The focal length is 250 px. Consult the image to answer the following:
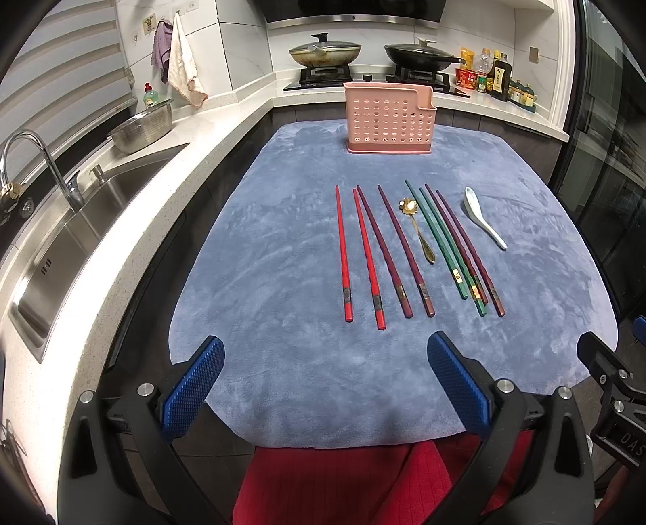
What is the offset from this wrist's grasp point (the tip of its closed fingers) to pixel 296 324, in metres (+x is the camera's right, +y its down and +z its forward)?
(-0.028, 0.032, 0.126)

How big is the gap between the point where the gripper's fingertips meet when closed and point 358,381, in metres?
0.117

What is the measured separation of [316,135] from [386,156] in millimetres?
198

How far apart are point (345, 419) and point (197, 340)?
18.5 centimetres

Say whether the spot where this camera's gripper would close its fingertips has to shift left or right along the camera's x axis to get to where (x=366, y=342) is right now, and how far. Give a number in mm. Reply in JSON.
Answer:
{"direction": "right", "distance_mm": 43}

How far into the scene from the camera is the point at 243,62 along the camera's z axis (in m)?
0.737

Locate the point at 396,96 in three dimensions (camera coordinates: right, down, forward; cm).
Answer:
(13.7, -31.0, 37.6)

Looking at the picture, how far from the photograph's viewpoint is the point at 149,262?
297 mm

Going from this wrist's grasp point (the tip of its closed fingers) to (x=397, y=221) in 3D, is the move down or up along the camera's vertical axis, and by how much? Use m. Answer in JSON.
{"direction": "up", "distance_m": 0.093}

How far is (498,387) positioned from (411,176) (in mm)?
418

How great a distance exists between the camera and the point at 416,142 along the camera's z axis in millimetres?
454

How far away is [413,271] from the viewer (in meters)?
0.281

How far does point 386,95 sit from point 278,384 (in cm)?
48.5

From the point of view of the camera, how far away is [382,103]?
1.278 ft

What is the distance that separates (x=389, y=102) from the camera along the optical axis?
1.266 ft

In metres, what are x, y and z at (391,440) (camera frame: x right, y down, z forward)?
(0.061, 0.160, 0.174)

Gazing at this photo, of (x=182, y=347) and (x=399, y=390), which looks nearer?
(x=399, y=390)

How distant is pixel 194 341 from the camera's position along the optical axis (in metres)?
0.252

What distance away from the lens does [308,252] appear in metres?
0.318

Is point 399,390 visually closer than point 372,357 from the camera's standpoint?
Yes

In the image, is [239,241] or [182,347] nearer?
[182,347]

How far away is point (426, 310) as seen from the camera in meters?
0.250

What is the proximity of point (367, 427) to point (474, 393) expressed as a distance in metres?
0.160

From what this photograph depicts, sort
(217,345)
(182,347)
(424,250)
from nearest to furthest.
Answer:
1. (217,345)
2. (182,347)
3. (424,250)

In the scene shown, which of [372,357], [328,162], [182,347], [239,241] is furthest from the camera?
[328,162]

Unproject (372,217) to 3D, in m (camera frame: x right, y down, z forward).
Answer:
(0.069, -0.063, 0.346)

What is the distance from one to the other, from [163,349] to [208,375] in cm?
32.9
